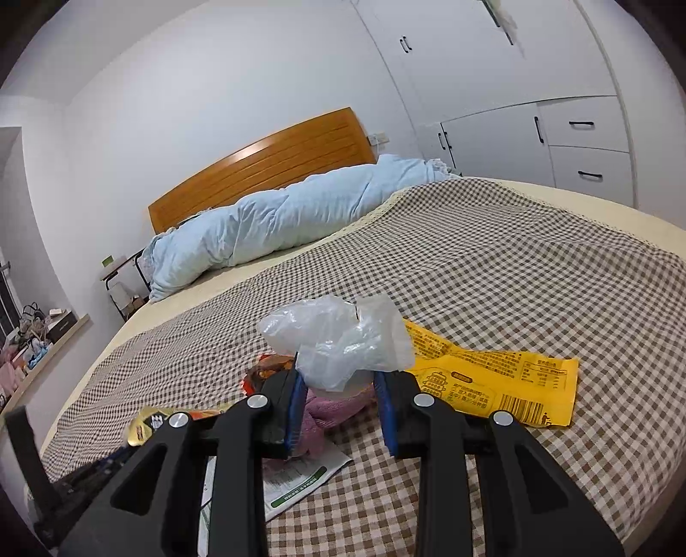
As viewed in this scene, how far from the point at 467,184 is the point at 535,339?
0.531m

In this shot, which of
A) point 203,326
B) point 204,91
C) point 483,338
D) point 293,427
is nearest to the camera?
point 293,427

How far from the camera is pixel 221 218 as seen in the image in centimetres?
98.9

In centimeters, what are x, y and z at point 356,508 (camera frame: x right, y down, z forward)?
(1.1, 16.3, 13.9)

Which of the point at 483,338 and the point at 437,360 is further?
the point at 483,338

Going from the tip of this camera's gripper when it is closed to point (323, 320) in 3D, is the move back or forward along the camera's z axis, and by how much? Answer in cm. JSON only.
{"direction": "back", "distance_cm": 2.5}

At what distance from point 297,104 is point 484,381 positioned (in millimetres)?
2082

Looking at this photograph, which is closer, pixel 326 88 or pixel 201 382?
pixel 201 382

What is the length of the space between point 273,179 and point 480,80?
4.869ft

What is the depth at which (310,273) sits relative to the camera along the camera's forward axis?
1.959ft

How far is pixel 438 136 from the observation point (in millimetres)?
1569

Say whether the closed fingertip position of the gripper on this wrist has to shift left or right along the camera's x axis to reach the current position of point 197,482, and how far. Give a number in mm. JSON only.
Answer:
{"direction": "left", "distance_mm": 44}

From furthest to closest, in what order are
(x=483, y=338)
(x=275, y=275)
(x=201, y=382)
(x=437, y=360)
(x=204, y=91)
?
(x=204, y=91) > (x=275, y=275) > (x=201, y=382) > (x=483, y=338) > (x=437, y=360)

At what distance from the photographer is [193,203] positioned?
1697mm

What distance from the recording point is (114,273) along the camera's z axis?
1.497m

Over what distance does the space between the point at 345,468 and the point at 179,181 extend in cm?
216.2

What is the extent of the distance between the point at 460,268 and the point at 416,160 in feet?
2.110

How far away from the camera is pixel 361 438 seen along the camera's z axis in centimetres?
20.1

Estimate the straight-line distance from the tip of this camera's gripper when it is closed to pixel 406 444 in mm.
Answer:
68

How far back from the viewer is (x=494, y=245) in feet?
1.228

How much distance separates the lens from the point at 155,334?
0.681 m

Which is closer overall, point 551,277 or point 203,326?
point 551,277

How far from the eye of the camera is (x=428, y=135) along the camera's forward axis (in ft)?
5.496

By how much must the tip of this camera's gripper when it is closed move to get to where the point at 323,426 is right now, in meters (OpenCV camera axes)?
(-0.015, 0.077, 0.060)

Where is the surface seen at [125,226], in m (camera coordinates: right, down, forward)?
(-1.829, -0.488, 1.643)

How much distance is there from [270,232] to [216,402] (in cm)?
62.6

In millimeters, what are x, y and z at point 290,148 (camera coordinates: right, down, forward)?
(-365, -972, 1695)
